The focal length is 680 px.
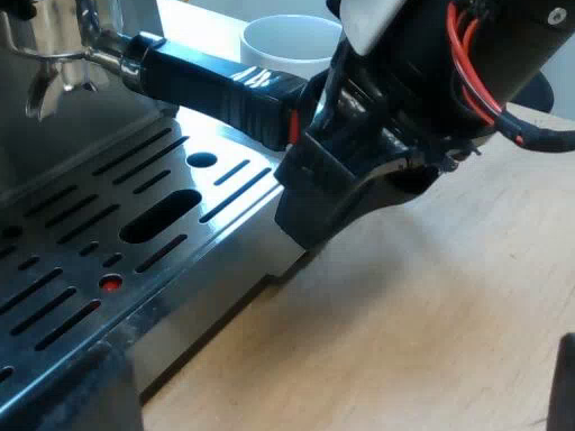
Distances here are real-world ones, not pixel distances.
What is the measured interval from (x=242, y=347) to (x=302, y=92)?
16.4 cm

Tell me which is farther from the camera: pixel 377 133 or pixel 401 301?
pixel 401 301

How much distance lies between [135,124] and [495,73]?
271mm

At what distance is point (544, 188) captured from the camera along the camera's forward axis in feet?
1.678

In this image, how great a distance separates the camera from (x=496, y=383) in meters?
0.360

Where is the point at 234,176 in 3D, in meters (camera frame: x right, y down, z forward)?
(-0.032, -0.023, 0.408)

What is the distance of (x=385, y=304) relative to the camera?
40.7 cm

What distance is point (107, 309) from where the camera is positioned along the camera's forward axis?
0.319 meters

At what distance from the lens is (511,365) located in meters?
0.370

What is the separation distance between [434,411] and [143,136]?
0.805ft

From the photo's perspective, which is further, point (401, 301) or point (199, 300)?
point (401, 301)

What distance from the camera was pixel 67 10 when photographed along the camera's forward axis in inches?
11.47

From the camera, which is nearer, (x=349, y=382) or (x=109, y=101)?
(x=349, y=382)

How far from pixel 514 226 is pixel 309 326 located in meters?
0.178

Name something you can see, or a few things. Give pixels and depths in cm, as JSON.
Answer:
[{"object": "white mug", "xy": [290, 44], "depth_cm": 51.9}, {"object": "slotted drip tray", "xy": [90, 248], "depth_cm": 35.8}, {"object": "small red float", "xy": [111, 283], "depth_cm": 33.7}, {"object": "metal holder", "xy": [54, 26], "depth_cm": 29.1}]

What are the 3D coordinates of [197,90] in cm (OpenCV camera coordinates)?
(-3.7, -5.1, 28.4)

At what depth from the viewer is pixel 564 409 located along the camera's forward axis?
0.110m

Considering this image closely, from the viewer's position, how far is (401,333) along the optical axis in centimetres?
38.7
